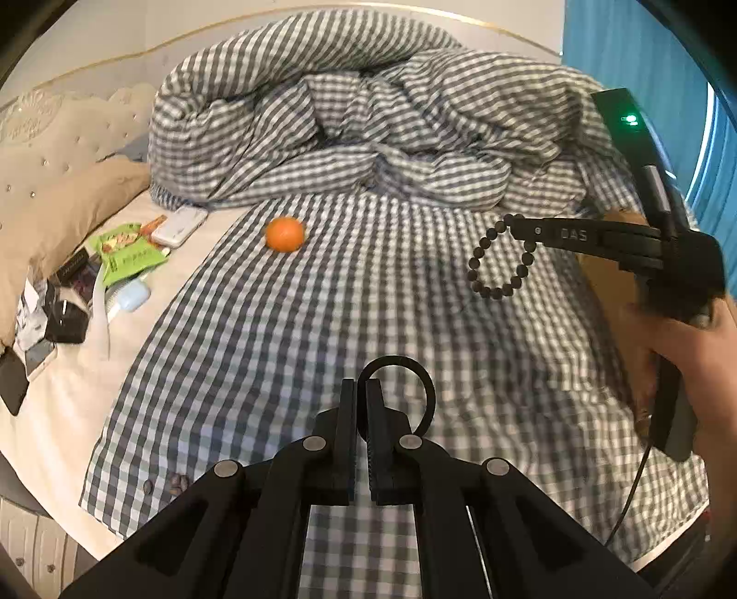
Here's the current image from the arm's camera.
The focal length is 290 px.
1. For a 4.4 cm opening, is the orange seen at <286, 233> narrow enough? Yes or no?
no
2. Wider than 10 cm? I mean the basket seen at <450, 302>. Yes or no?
This photo doesn't show any basket.
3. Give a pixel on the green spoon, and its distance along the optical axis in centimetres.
This image doesn't seem to have a green spoon in it.
